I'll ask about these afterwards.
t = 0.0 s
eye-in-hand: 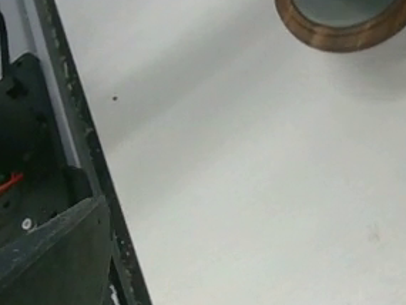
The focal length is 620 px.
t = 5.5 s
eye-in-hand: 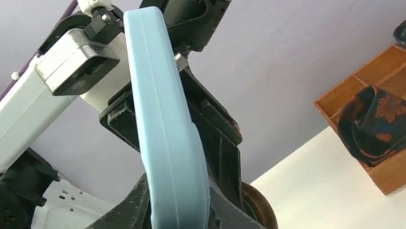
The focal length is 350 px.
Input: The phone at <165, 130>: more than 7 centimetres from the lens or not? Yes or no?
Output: Yes.
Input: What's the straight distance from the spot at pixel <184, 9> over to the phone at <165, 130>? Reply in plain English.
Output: In the real scene, the spot at pixel <184, 9> and the phone at <165, 130> are separated by 23.0 centimetres, point to point.
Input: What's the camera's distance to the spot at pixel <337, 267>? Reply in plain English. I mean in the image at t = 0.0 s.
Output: The photo places the spot at pixel <337, 267> at a depth of 33.7 centimetres.
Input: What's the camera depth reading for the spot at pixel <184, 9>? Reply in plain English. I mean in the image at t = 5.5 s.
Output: The spot at pixel <184, 9> is at a depth of 29.9 centimetres.
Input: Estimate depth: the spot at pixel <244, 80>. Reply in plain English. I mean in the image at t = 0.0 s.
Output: As far as I can tell, the spot at pixel <244, 80> is 43.5 centimetres from the camera.
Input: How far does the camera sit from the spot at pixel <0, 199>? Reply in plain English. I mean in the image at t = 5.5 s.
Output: The range from the camera to the spot at pixel <0, 199> is 39.0 centimetres.
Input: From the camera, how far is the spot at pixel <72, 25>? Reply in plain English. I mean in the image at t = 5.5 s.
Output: The spot at pixel <72, 25> has a depth from the camera of 21.9 centimetres.
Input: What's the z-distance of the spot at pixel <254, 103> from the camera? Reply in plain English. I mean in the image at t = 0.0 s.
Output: From the lens, the spot at pixel <254, 103> is about 42.1 centimetres away.
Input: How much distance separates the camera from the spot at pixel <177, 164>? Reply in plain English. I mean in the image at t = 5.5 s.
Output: From the lens, the spot at pixel <177, 164> is about 8.4 centimetres away.
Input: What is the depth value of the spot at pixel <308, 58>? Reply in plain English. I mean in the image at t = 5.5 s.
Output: The camera is separated from the spot at pixel <308, 58> by 70.3 centimetres.
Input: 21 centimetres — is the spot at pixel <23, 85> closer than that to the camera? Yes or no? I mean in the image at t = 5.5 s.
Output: No.
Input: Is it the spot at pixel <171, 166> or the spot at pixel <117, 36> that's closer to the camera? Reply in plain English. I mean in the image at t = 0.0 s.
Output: Of the spot at pixel <117, 36> and the spot at pixel <171, 166>, the one nearer the lens is the spot at pixel <171, 166>.
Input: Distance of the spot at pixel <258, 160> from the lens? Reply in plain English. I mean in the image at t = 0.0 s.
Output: The distance between the lens and the spot at pixel <258, 160> is 39.8 centimetres.
